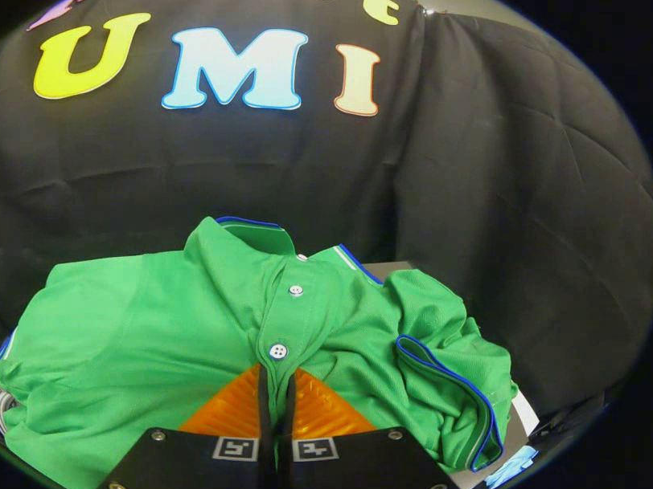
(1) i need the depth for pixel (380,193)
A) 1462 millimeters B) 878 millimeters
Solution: B
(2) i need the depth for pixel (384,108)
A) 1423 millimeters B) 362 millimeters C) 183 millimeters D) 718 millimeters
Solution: D
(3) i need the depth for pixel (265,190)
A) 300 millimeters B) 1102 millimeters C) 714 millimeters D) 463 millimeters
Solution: C
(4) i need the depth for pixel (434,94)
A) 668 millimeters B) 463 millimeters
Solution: A
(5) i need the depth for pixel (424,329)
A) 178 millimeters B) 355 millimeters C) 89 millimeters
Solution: A
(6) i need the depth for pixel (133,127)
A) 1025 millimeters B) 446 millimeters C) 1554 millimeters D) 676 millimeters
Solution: B
